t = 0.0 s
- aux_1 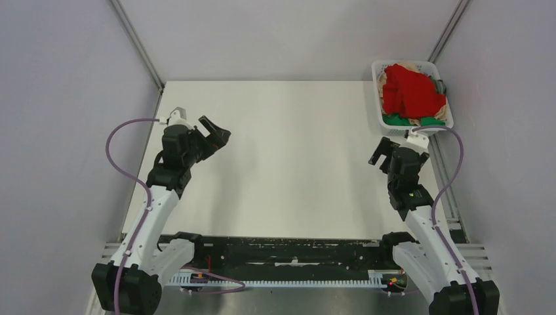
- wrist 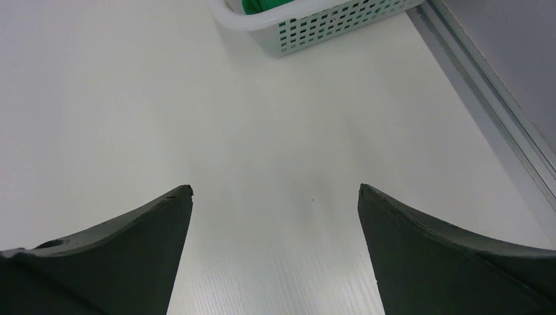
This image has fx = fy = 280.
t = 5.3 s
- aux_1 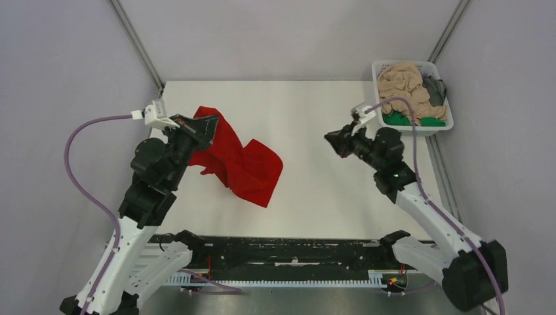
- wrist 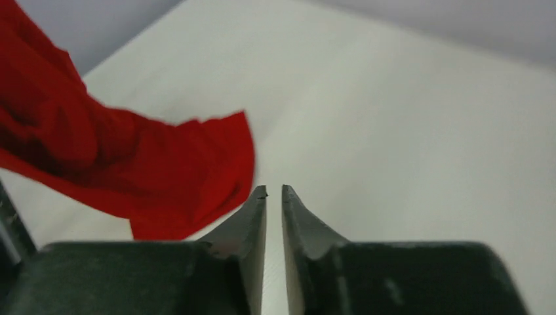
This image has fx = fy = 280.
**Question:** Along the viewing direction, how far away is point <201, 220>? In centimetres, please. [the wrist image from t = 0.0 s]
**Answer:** 29.2

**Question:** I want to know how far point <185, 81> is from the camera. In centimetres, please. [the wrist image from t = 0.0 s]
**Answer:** 34.0

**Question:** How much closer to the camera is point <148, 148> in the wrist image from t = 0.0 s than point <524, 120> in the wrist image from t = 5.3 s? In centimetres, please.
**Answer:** 8.1

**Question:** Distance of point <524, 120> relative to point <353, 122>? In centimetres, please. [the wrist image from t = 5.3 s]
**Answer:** 24.0

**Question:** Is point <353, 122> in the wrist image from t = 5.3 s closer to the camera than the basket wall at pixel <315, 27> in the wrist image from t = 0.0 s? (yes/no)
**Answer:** no

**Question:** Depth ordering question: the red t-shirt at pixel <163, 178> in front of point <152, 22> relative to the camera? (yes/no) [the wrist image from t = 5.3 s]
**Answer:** yes

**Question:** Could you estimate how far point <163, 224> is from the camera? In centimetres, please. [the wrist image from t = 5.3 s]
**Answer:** 41.2

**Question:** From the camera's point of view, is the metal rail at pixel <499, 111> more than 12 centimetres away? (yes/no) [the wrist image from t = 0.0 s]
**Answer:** yes

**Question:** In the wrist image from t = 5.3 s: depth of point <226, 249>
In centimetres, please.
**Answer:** 6.8

